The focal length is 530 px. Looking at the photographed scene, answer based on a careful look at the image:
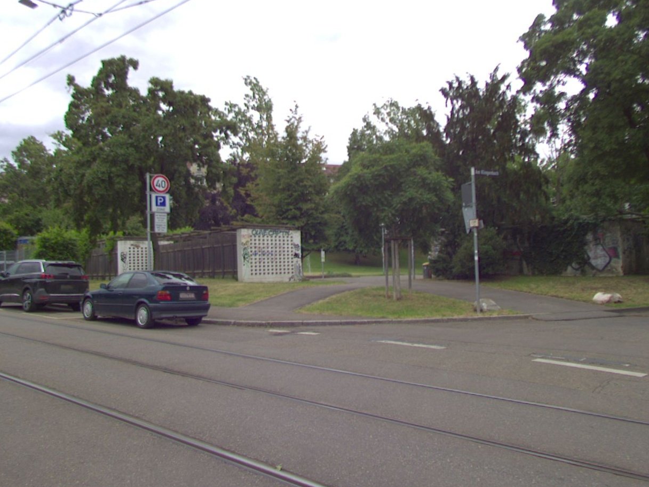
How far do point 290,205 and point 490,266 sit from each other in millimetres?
16678

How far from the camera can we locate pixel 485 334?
11.7m

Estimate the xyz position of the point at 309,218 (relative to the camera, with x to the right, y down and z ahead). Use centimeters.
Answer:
(-100, -158, 3391)

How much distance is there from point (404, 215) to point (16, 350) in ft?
33.1

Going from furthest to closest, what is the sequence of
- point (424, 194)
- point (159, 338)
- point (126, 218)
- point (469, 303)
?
point (126, 218) > point (469, 303) > point (424, 194) > point (159, 338)

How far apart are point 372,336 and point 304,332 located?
1957 millimetres

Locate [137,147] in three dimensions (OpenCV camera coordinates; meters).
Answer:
(-6.79, -3.38, 19.07)

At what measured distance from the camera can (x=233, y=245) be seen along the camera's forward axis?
25.6 metres

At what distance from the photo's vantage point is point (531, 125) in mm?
20712

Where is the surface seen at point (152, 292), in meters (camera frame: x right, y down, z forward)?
(-4.06, 1.13, 12.50)

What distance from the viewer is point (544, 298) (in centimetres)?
1796

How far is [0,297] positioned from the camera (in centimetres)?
1792

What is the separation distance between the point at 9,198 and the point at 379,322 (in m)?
68.4

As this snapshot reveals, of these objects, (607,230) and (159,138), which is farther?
(607,230)

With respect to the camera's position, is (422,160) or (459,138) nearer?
(422,160)

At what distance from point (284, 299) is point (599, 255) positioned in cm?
1378

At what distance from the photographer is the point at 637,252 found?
23.5 m

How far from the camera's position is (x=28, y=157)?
233 ft

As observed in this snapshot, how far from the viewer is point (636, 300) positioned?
1678cm

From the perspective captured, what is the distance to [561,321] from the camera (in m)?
13.2

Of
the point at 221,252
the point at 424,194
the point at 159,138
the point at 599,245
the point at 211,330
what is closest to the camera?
the point at 211,330

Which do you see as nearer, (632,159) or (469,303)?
(469,303)

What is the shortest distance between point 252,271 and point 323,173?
13.1 meters
